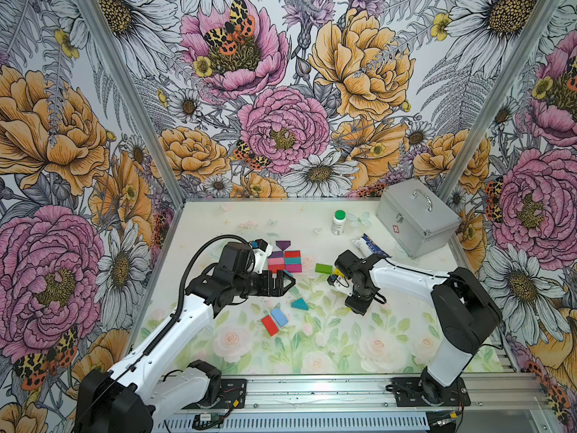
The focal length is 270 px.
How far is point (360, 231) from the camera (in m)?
1.134
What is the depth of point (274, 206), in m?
1.242
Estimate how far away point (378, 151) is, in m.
1.090
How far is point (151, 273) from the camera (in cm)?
105.5
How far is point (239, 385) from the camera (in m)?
0.763
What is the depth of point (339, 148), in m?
1.077
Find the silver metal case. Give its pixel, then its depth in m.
(405, 209), 0.992 m
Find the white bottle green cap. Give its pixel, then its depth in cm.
(337, 226), 107.7 cm
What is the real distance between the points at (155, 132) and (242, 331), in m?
0.781
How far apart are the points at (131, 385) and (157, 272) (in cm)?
72.5
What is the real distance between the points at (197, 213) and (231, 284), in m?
0.693
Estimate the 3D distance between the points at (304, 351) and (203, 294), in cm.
41.8
